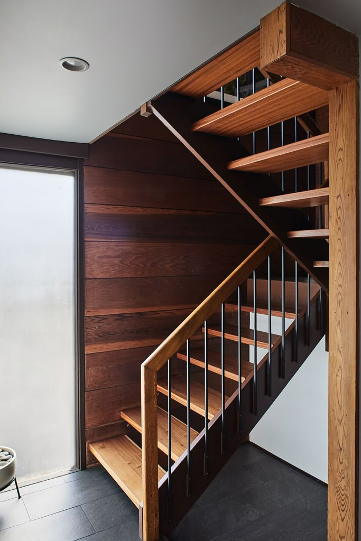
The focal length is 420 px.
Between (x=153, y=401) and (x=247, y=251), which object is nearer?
(x=153, y=401)

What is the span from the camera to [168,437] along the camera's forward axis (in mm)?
2073

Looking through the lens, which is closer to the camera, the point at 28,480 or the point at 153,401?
the point at 153,401

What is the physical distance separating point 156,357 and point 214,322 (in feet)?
4.67

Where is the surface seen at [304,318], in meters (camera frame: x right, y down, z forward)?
(0.75, 0.30, 2.55)

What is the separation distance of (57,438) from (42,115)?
79.1 inches

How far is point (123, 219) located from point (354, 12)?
6.20 feet

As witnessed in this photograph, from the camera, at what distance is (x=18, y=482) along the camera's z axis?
8.70 feet

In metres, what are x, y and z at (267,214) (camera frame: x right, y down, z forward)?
(0.49, -0.31, 2.35)

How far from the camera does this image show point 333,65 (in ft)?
4.68

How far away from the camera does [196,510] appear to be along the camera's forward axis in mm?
2481

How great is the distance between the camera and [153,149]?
9.99ft

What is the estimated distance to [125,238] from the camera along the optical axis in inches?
115

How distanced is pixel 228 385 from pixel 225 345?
0.34 metres

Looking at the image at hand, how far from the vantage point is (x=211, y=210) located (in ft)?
11.0

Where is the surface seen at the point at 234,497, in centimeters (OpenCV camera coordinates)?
(34, 142, 260)

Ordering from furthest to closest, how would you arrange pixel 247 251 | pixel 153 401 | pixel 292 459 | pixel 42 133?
1. pixel 247 251
2. pixel 292 459
3. pixel 42 133
4. pixel 153 401

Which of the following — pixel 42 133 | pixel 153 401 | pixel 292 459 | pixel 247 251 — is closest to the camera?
pixel 153 401

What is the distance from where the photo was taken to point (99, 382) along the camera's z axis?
9.40 feet

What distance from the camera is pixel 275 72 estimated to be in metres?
1.41

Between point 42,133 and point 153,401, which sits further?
point 42,133

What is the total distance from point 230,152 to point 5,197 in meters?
1.40

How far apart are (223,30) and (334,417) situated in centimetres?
145
